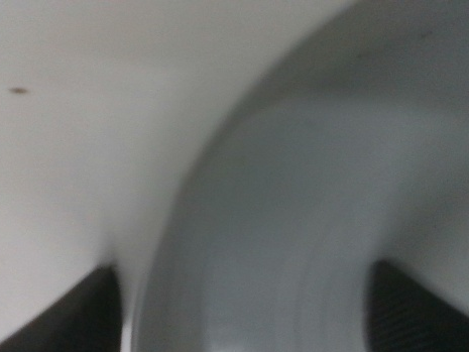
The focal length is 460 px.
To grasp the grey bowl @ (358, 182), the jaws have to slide right.
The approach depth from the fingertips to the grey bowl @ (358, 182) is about 1.0 centimetres.
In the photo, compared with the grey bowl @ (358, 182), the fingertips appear lower.
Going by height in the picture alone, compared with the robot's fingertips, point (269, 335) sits lower.
